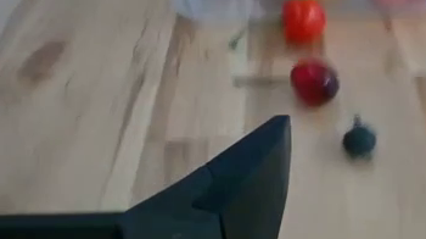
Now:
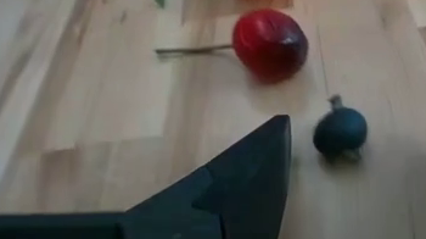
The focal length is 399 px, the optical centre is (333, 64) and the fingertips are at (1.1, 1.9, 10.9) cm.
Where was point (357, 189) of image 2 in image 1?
[368, 179]
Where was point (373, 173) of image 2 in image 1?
[378, 170]
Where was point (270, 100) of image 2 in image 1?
[312, 119]
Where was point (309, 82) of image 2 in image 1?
[338, 109]
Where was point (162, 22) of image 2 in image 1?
[234, 59]
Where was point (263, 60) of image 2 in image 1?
[311, 93]
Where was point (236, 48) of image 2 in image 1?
[293, 83]
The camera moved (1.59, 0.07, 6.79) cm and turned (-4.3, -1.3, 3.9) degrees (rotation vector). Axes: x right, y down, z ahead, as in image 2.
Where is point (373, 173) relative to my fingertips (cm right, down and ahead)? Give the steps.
Same point in image 1: (378, 170)
Lens distortion: small
Corrected for the turn = (378, 170) rotated by (4.3, 1.3, -3.9) degrees = (392, 135)
Parallax in y = 135 - 173 = -38 px
Pixels from centre = 135 - 64 = 71 px
Depth = (focal length * move down - pixels from centre * move ahead) / parallax = (399 * 0.07 - 71 * 6.79) / (-38) = (27.93 - 482.09) / (-38) = -454.16 / (-38) = 12.0 cm
Right of the camera = (x - centre x) * depth / focal length = (373 - 333) * 12.0 / 399 = 1.2 cm
Down from the camera = (y - centre y) * depth / focal length = (173 - 64) * 12.0 / 399 = 3.3 cm
From the fingertips = (right, down, depth) - fingertips = (1.2, 3.3, 12.0) - (1.1, 1.9, 10.9) = (0.1, 1.4, 1.1) cm
Between the fingers? maybe
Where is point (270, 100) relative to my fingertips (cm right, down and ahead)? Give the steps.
Same point in image 1: (312, 119)
Lens distortion: small
Corrected for the turn = (312, 119) rotated by (4.3, 1.3, -3.9) degrees = (324, 90)
Parallax in x = 324 - 270 = 54 px
Pixels from centre = 324 - 333 = -9 px
Depth = (focal length * move right - pixels from centre * move ahead) / parallax = (399 * 1.59 - (-9) * 6.79) / 54 = (634.41 - (-61.11)) / 54 = 695.52 / 54 = 12.9 cm
Right of the camera = (x - centre x) * depth / focal length = (270 - 333) * 12.9 / 399 = -2.0 cm
Down from the camera = (y - centre y) * depth / focal length = (100 - 64) * 12.9 / 399 = 1.2 cm
From the fingertips = (right, down, depth) - fingertips = (-2.0, 1.2, 12.9) - (1.1, 1.9, 10.9) = (-3.1, -0.7, 2.0) cm
Between the fingers? no
